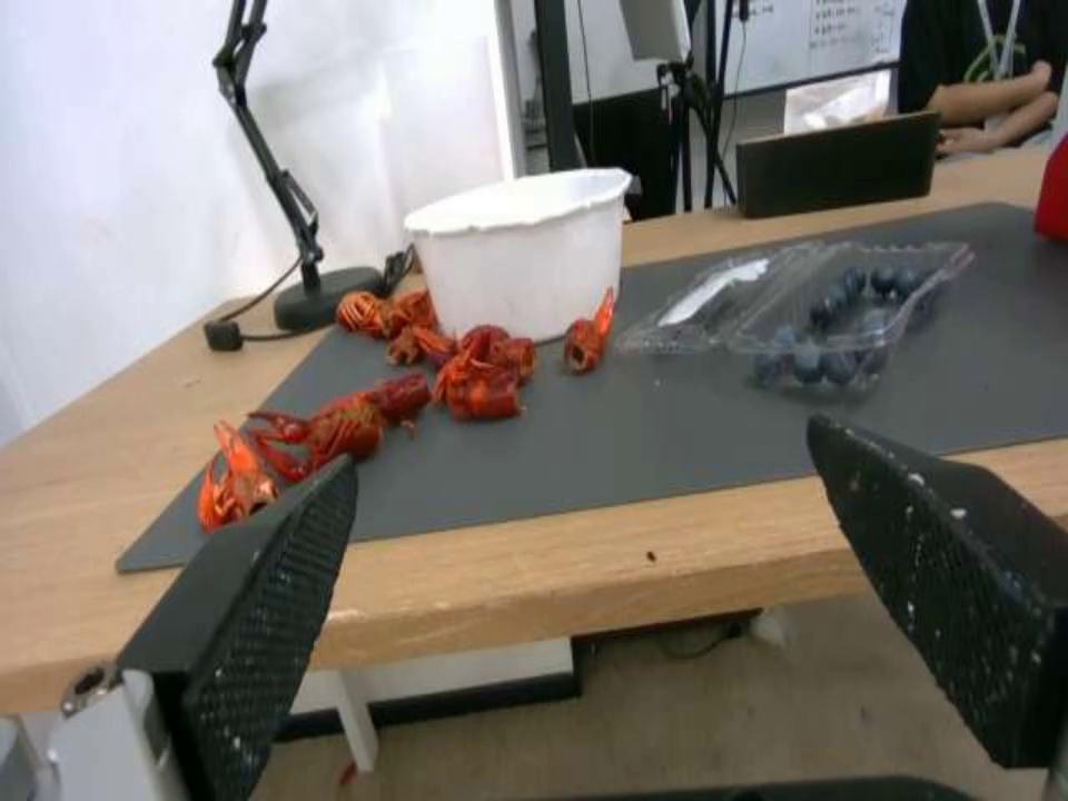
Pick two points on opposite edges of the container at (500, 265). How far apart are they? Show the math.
Real span ≈ 18.2 cm
Edges: (427, 281), (621, 241)
Apparent span = √((621 - 427)² + (281 - 241)²) = 198 px
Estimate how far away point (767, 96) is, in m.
2.640
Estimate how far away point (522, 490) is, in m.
0.316
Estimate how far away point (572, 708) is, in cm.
117.0
